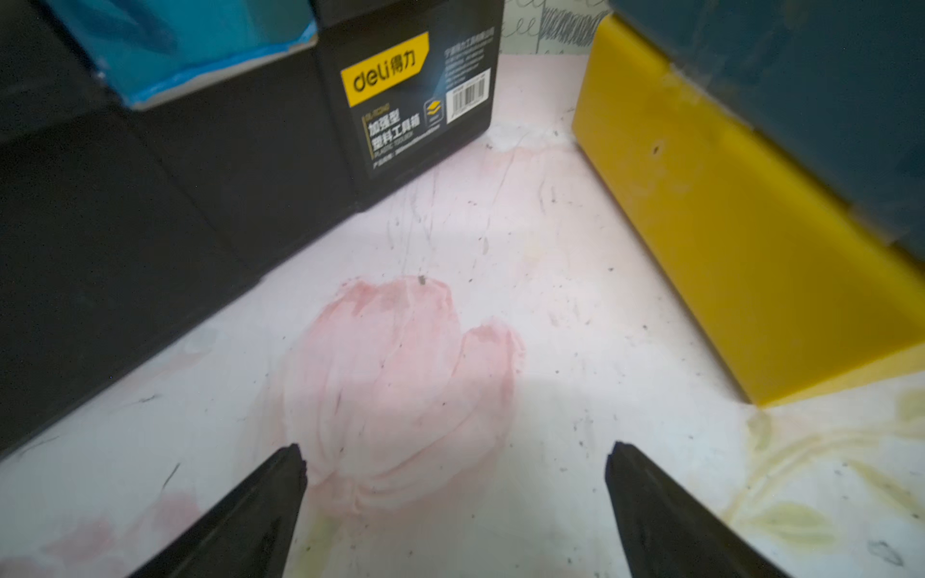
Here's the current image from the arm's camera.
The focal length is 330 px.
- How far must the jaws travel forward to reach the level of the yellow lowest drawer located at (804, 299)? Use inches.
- Around 1.4 inches
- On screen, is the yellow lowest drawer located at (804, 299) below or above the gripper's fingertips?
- Above
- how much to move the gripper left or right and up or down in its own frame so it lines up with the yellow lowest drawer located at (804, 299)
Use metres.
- Right 0.123 metres, then up 0.031 metres
